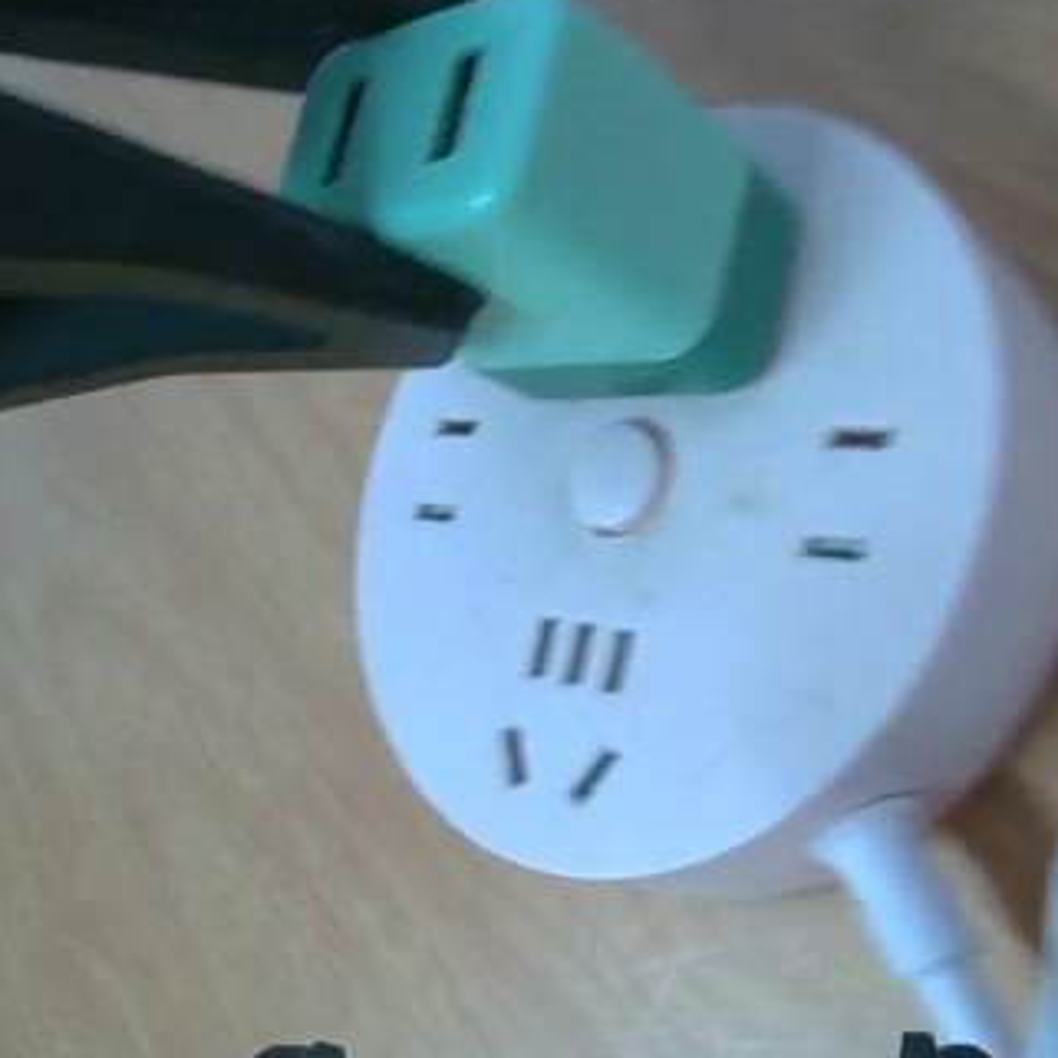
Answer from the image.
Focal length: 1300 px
1. If the photo is trimmed a little at a time from the bottom, which of the white adapter at (677, 631) or the green adapter at (502, 136) gets cut off first?
the white adapter
2. Which side of the white adapter at (677, 631), left or right in the camera view, faces away from the green adapter at (502, 136)?
right
3. To move the view from the green adapter at (502, 136) over to the white adapter at (677, 631), should the camera pan right or left?
right
